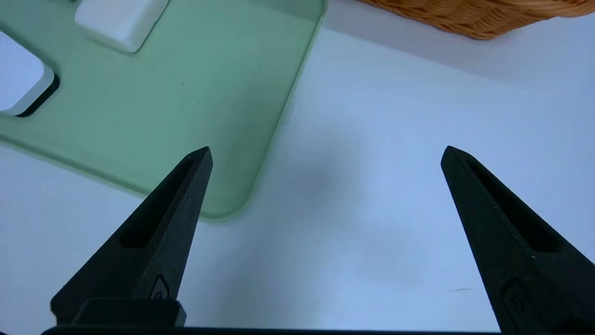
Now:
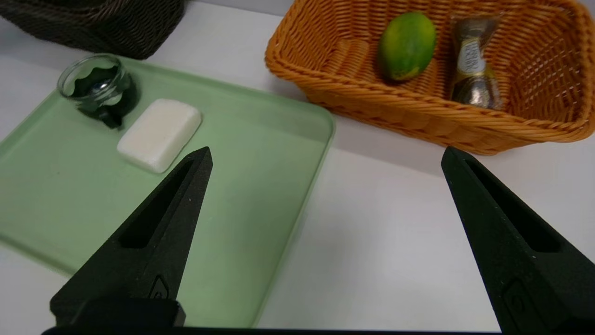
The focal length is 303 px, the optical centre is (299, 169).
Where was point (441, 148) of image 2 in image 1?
[438, 31]
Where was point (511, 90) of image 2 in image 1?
out of view
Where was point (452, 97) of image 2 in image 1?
out of view
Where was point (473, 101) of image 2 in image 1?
out of view
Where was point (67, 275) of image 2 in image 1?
[47, 160]
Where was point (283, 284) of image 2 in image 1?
[273, 165]
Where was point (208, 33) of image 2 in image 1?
out of view
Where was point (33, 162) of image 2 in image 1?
out of view
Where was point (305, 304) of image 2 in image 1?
[295, 183]
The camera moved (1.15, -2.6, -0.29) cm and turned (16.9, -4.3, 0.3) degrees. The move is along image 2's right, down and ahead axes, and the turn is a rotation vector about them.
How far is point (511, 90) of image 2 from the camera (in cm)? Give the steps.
Match in image 1: out of view, so can't triangulate
Estimated depth ≈ 35.0 cm
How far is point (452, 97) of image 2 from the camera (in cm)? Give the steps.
Match in image 1: out of view, so can't triangulate
Estimated depth ≈ 32.8 cm
